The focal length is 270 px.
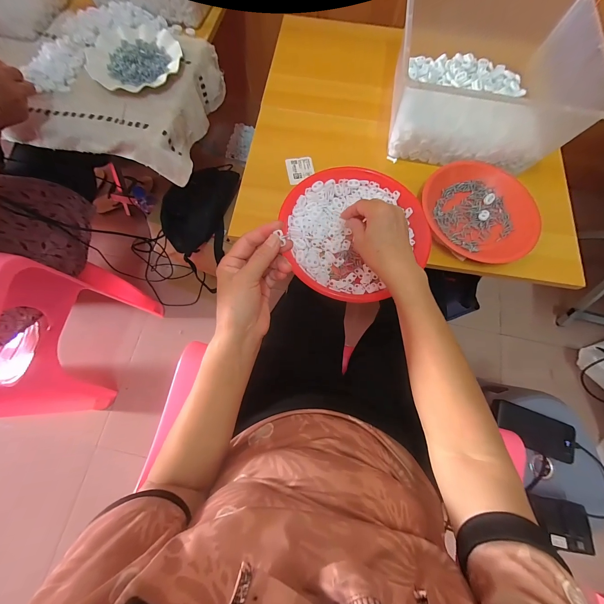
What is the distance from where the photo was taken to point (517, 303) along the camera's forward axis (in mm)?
949

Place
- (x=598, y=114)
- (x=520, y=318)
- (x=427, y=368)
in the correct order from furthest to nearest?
(x=520, y=318)
(x=598, y=114)
(x=427, y=368)

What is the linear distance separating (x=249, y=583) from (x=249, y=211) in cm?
44.9

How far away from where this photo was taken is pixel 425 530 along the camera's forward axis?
286 mm

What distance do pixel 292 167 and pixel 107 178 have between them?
32.44 inches

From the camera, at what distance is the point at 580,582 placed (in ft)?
2.510

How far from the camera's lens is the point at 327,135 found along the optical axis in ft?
1.758

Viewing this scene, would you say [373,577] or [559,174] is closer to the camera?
[373,577]

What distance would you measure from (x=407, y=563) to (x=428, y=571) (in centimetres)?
1.6

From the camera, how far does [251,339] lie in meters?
0.291

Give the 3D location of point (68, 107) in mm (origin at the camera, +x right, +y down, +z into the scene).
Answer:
(-434, -362, 498)

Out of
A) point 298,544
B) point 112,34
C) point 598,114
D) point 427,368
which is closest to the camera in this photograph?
point 298,544

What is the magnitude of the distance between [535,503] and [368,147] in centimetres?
72.4

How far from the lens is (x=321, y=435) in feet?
1.138

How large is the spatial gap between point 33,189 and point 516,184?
89.7 centimetres

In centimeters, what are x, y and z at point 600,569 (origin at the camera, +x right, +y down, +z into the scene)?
(84.8, 75.9, 76.2)

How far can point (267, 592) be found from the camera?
0.170m

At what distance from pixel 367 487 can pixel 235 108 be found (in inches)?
46.27

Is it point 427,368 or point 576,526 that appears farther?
point 576,526

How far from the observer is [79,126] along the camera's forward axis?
483 mm

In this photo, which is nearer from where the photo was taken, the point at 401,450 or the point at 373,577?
the point at 373,577

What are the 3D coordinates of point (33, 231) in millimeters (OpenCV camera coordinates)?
(-510, -135, 509)

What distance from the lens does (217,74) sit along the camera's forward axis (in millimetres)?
601
